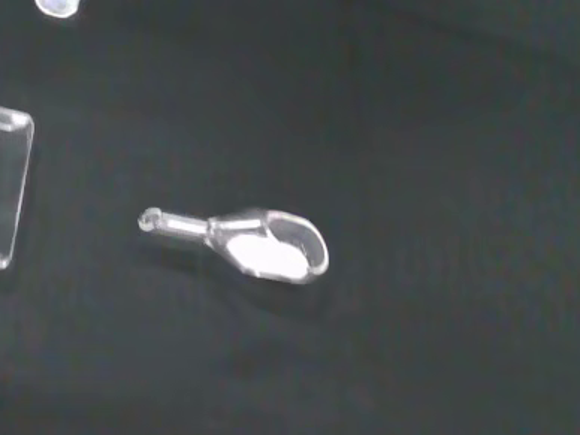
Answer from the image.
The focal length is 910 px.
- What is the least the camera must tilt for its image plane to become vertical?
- 48°
